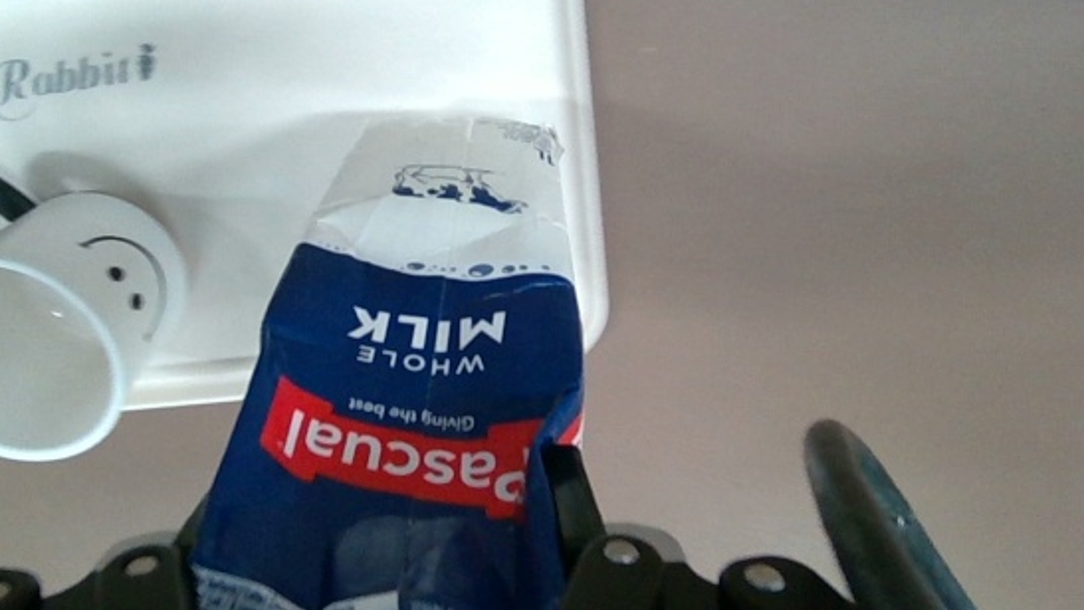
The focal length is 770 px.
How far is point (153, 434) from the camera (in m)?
0.412
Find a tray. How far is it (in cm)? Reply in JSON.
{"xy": [272, 38], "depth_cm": 33.3}
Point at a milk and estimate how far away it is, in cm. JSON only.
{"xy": [411, 395], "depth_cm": 14.5}
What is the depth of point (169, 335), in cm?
38.4
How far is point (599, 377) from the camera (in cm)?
39.5
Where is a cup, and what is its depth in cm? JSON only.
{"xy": [34, 319], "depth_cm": 35.1}
